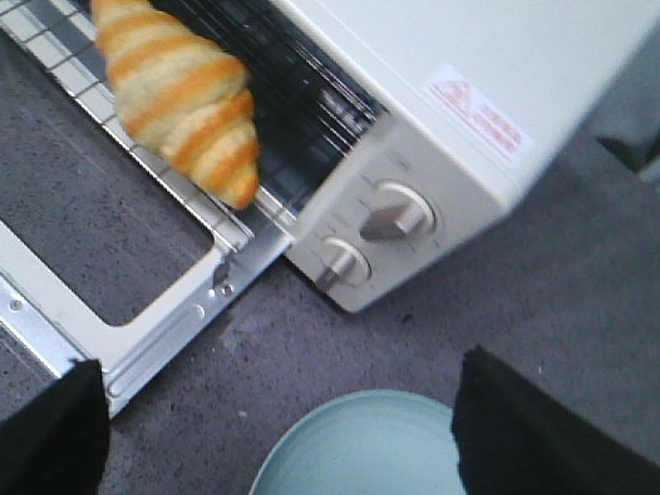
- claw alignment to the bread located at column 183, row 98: 5 cm to the left / 2 cm up
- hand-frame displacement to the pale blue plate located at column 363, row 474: 5 cm to the right / 21 cm down / 21 cm forward
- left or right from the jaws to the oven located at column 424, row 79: Right
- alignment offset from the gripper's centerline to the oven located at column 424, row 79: 6 cm to the right / 4 cm up
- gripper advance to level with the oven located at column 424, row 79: 18 cm
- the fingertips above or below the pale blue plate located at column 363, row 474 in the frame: Above
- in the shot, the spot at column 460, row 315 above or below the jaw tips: Above
